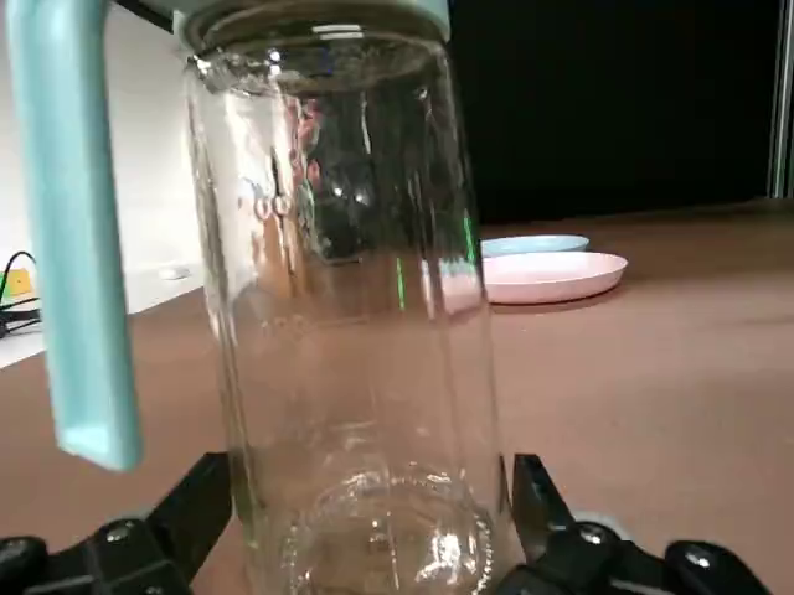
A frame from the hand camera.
The in-plane displacement between the gripper axis and the light-blue strap at pixel (75, 236) amounts to 1.6 inches to the left and 2.8 inches up.
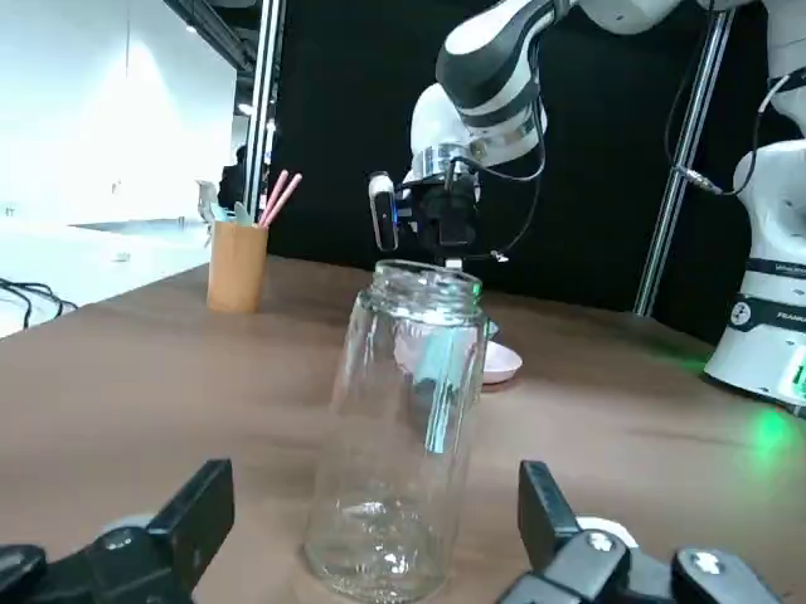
The in-plane displacement between the gripper axis and the jar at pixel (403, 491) amounts to 0.2 inches to the right and 2.2 inches down.
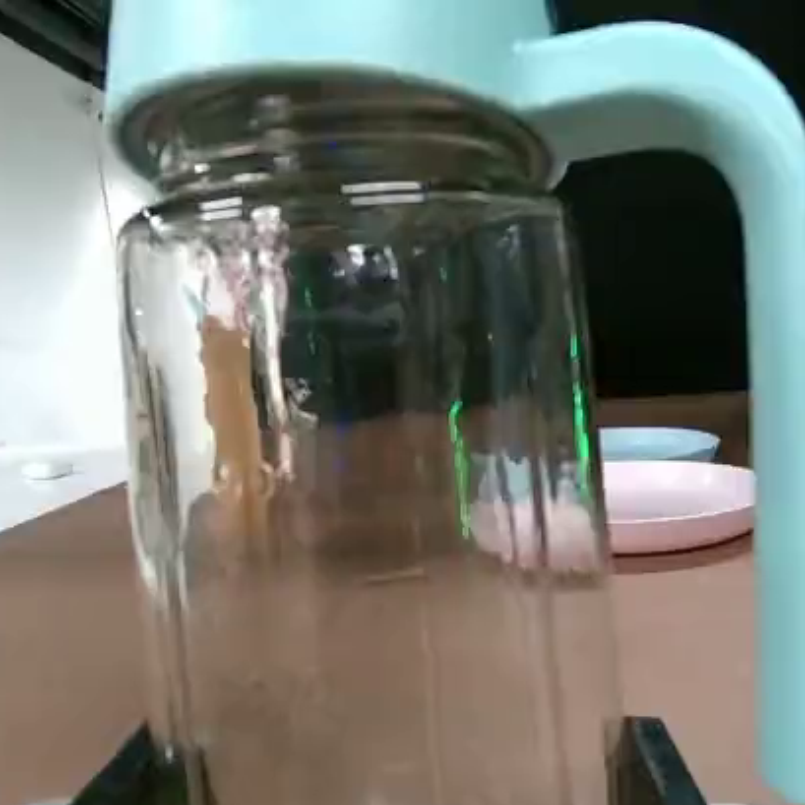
The in-plane displacement between the gripper axis and the loop handle at pixel (780, 392) amounts to 2.2 inches to the right and 2.7 inches up.
